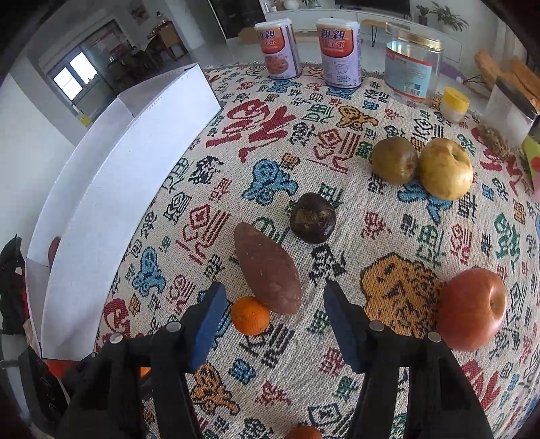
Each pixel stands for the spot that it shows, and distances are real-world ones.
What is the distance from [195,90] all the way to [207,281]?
270 millimetres

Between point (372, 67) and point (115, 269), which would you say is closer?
point (115, 269)

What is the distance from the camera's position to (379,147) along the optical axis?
0.16m

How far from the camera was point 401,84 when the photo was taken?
0.630ft

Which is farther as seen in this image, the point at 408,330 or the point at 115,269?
the point at 115,269

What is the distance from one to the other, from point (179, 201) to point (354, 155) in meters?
0.21

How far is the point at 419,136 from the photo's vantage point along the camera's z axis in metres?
0.20

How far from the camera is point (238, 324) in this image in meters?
0.15

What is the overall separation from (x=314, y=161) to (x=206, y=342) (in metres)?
0.20

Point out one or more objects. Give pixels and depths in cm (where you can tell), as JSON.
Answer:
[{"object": "white box", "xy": [111, 199], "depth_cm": 19.5}, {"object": "clear jar", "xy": [412, 69]}, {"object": "green-brown fruit", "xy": [394, 160], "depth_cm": 15.1}, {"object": "container", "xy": [510, 115]}, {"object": "yellow pear", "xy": [446, 169], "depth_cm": 12.6}, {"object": "brown sweet potato", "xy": [267, 268], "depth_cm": 15.1}]

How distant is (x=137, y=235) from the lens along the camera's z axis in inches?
9.47

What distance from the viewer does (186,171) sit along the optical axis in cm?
25.9

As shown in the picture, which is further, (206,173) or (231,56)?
(231,56)

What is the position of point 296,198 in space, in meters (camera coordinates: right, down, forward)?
(0.024, -0.034, 0.202)

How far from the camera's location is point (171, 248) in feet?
0.71

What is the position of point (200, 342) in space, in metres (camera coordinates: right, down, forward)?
(-0.030, 0.045, 0.073)

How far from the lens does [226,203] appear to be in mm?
221

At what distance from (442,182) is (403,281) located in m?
0.09
